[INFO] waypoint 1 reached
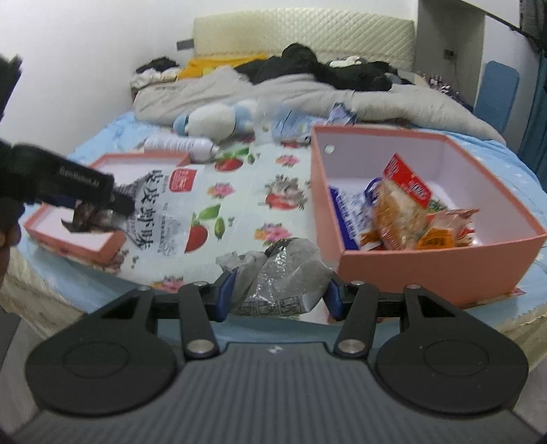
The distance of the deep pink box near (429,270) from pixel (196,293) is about 21.3 centimetres.
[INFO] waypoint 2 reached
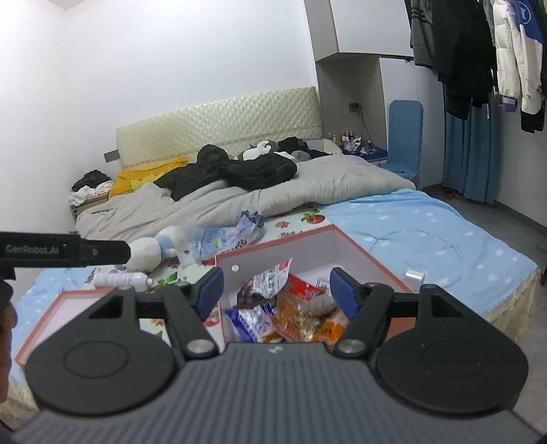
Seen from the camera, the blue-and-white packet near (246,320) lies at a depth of 46.3 centimetres.
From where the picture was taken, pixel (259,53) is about 191.7 centimetres away.
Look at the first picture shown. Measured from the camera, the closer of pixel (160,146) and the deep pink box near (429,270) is the deep pink box near (429,270).
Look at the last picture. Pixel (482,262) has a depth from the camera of 51.7 centimetres.
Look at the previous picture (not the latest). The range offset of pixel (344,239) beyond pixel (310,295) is 22.3 centimetres.
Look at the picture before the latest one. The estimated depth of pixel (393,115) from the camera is 76.7 centimetres.
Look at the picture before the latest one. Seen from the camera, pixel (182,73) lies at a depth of 165.7 centimetres.
